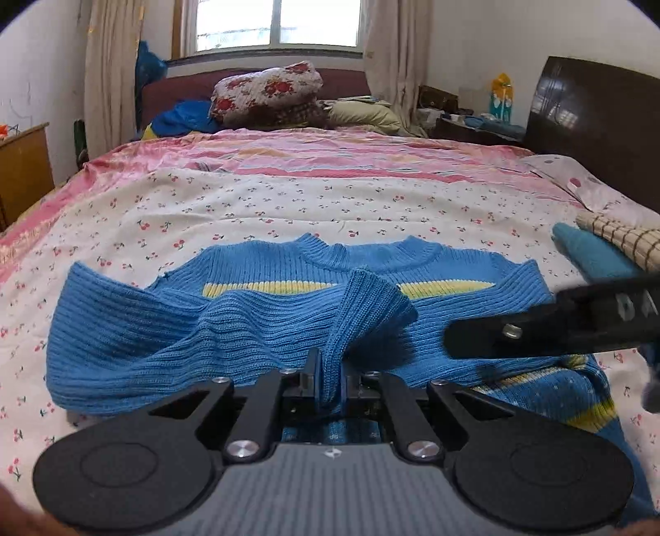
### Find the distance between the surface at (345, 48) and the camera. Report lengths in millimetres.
1774 millimetres

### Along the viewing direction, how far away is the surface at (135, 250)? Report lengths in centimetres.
29.8 centimetres

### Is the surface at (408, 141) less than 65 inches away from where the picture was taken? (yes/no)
yes

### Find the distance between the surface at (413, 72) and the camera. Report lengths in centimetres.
173.3 centimetres

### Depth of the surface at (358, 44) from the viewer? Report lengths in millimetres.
1800 millimetres

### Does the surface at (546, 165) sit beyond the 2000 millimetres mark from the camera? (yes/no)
no

